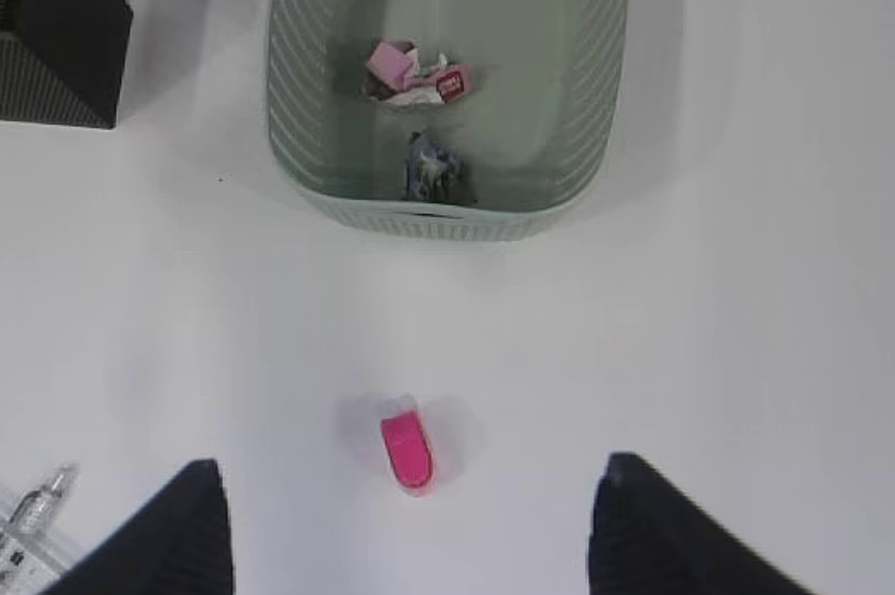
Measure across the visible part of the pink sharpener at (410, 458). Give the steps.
Actual size ≈ 3.9 cm
Opposite edges: (398, 414), (421, 493)
Apparent size = √((421 − 398)² + (493 − 414)²) = 82 px
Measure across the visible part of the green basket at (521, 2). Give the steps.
Actual size ≈ 15.6 cm
Opposite edges: (267, 83), (618, 83)
Apparent size = 618 − 267 = 351 px
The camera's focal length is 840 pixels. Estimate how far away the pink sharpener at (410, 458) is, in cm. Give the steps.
Distance = focal length × actual size / apparent size = 840 × 3.9 / 82 = 40.0 cm
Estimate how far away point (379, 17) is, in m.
0.467
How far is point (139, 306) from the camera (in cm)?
44.2
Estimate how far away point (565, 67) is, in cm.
45.3
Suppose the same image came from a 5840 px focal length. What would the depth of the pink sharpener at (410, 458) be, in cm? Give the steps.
Distance = focal length × actual size / apparent size = 5840 × 3.9 / 82 = 277.8 cm
